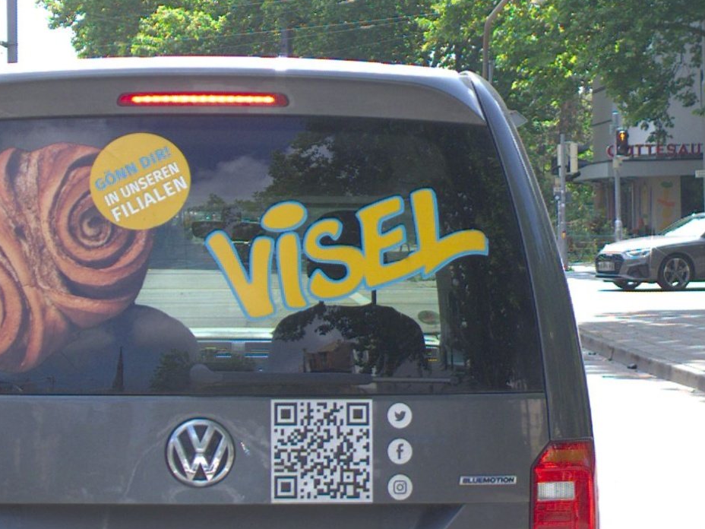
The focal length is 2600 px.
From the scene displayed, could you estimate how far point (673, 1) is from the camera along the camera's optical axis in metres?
70.2

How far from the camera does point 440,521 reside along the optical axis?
5008mm

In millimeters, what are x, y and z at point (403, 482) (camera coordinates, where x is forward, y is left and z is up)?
(5038, -97, -419)

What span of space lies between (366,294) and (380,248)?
9 centimetres

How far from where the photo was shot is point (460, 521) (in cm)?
504

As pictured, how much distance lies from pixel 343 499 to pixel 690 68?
76.0 meters

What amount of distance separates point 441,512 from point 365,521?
0.53 feet

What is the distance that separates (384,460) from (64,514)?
62 centimetres

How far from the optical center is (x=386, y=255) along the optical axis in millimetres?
5067

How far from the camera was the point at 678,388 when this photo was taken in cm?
2252

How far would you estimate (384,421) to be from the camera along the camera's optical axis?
5.01 m

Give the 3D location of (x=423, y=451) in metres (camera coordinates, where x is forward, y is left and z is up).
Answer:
(5.02, -0.14, -0.36)

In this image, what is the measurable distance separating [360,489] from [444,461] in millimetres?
181

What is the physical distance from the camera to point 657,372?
2528cm

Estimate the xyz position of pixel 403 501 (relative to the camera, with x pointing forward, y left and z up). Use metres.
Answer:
(5.02, -0.10, -0.45)

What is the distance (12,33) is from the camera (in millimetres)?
56626

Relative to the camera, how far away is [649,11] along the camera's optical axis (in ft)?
232
